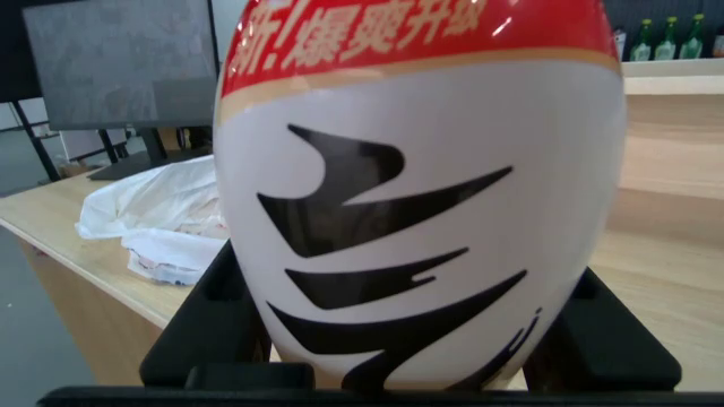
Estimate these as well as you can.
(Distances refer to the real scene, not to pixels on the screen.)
[request] How far from the spot at x=612, y=327 is the spot at x=456, y=358?
[reply] 3.3 centimetres
[request] Roughly how far is the spot at x=27, y=328 from the spot at x=554, y=336 in the actual scene?
[reply] 254.6 centimetres
[request] Find the distance between the spot at x=456, y=358 and the camera.
[reply] 6.6 centimetres
[request] Looking at this photo, is the spot at x=587, y=320 or the spot at x=27, y=328 farther from where the picture was taken?
[reply] the spot at x=27, y=328
[request] How far would I have to move to get from the spot at x=587, y=320 to the spot at x=247, y=245 in a straight line?
[reply] 6.8 centimetres
[request] How much distance separates the camera from the spot at x=247, y=245?
[reply] 6.8 centimetres
[request] distance from camera to the spot at x=554, y=336?
[reply] 7.5 centimetres
